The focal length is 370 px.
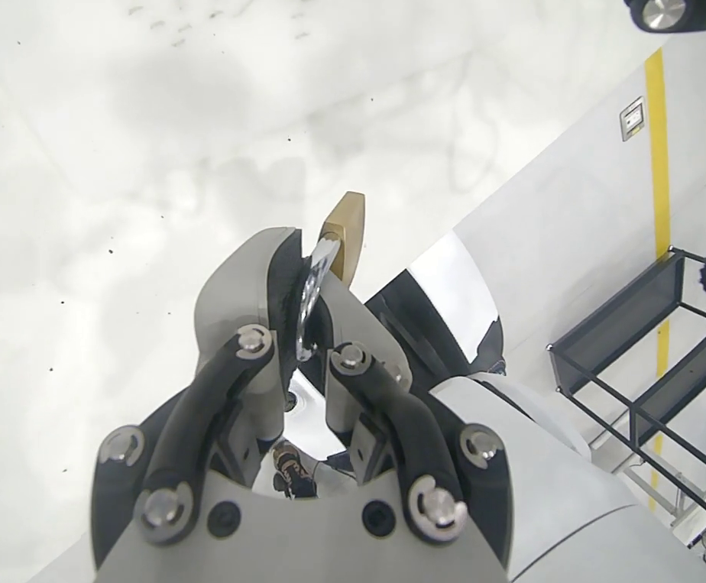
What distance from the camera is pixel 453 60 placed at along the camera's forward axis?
25.2 cm

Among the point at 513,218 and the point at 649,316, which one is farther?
the point at 649,316

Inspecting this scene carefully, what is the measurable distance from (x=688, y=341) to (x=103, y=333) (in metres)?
3.292

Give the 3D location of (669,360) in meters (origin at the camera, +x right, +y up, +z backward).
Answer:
(2.083, -0.453, -2.551)

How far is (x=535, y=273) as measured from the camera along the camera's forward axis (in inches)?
60.49

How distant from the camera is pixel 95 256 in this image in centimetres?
20.7

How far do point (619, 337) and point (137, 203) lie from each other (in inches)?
89.27

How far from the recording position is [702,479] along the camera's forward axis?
328.0 centimetres

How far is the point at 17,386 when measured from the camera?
22.1 cm

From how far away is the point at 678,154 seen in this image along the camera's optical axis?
61.74 inches

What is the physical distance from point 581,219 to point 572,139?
357 millimetres

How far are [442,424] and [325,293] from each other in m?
0.048

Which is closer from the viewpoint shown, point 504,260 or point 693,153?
point 504,260

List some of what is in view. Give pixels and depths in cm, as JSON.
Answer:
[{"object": "steel shackle", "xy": [308, 291], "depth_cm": 10.5}]

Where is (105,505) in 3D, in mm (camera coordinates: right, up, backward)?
(-44, -38, -61)

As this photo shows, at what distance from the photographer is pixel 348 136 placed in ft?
0.805

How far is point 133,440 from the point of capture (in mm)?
68

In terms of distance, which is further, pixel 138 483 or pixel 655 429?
pixel 655 429
